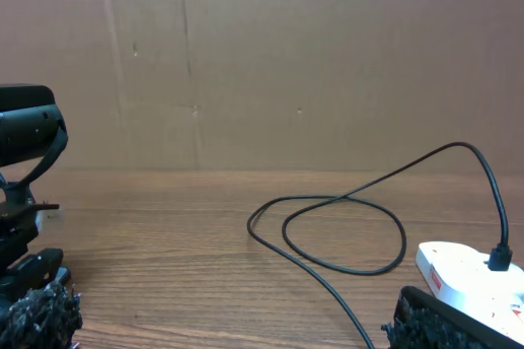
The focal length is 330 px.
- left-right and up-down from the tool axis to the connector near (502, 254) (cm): 24 to the right; 11 down
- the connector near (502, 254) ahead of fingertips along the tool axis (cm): 17
